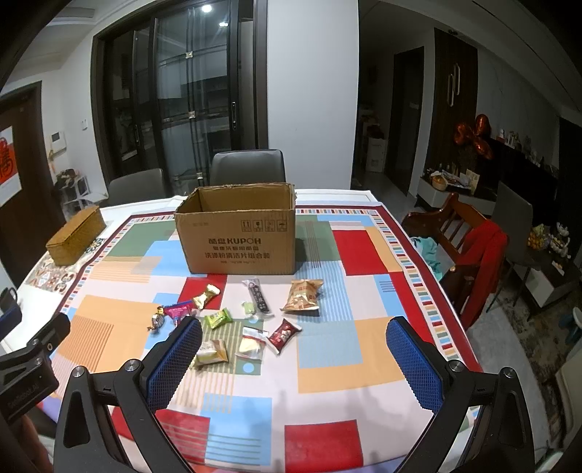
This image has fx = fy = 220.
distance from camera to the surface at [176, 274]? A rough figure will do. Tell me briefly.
Close to 0.47 m.

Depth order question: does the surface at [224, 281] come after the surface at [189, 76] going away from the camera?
no

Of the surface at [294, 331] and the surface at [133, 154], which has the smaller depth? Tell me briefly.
That would be the surface at [294, 331].

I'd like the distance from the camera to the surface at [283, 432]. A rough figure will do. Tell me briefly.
Somewhere near 0.22 m.

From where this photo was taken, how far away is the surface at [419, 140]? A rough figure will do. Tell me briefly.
The depth is 2.19 m.

